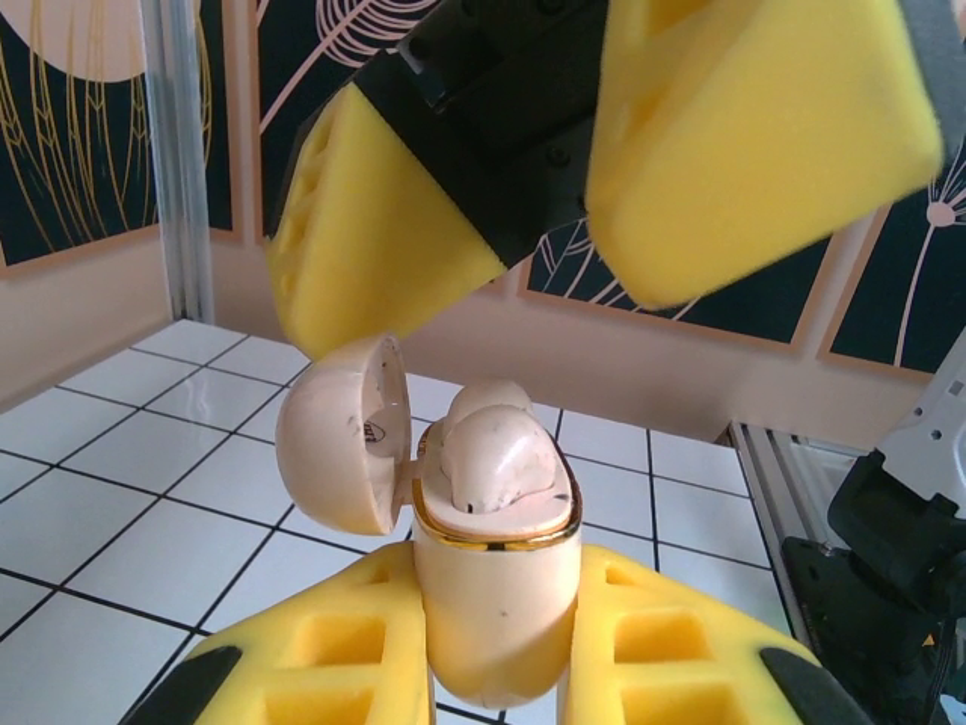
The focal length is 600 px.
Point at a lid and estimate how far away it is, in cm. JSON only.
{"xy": [343, 431], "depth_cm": 7.0}
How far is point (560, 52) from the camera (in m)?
0.129
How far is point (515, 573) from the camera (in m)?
0.068
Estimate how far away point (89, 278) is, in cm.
66.2
